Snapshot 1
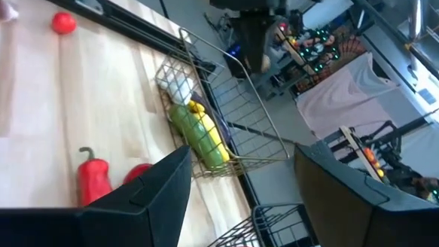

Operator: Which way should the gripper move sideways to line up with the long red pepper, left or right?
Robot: left
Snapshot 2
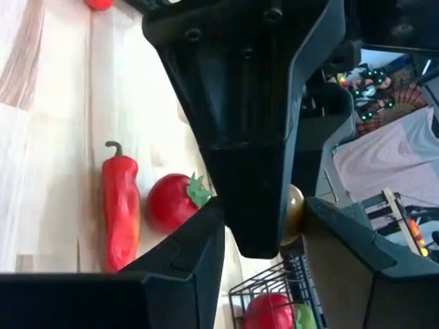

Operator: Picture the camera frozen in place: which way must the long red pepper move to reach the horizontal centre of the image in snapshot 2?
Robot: right
